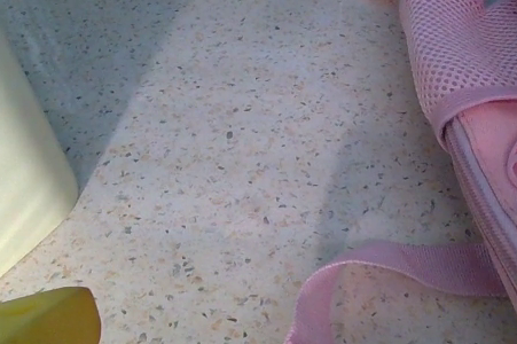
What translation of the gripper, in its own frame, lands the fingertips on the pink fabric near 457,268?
right 5.7 cm, down 5.4 cm and forward 7.7 cm
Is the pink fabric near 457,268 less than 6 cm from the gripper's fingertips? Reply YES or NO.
NO
